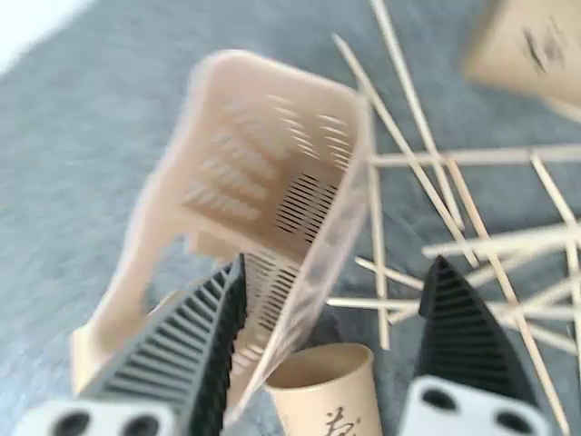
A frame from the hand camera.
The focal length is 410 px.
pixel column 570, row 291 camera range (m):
0.269
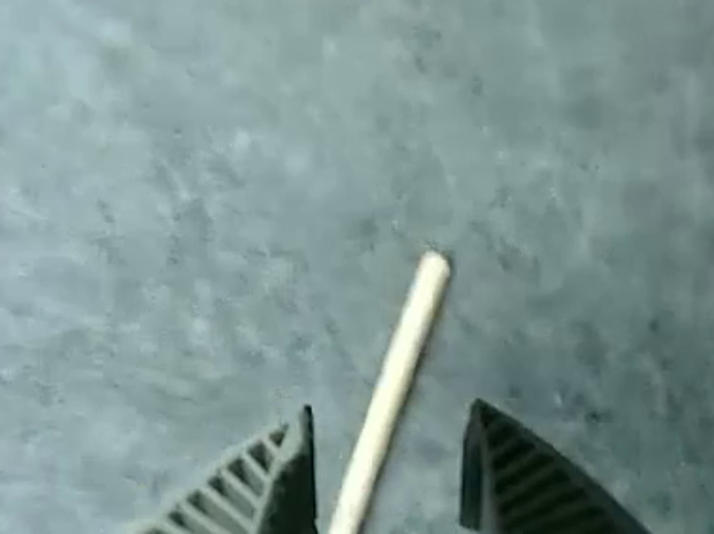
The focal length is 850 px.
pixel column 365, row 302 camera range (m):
0.189
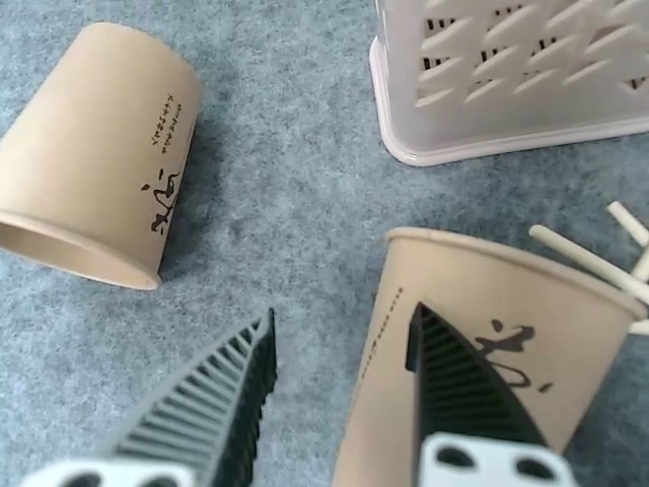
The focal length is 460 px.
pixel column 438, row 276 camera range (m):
0.118
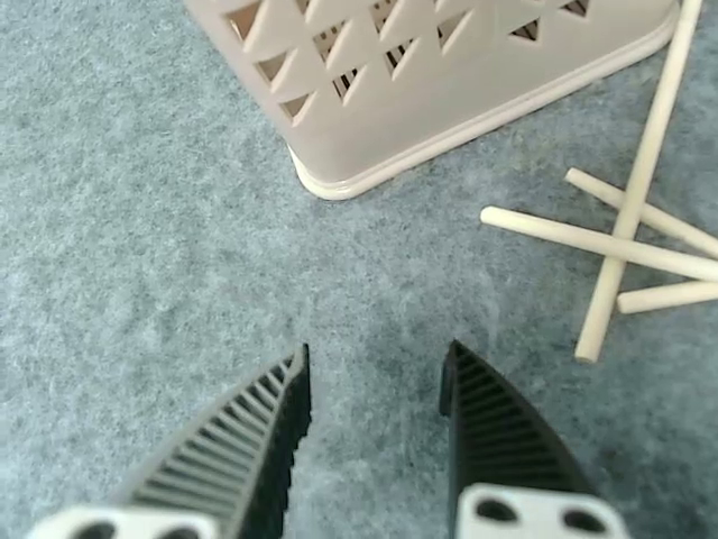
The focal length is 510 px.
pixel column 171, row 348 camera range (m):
0.178
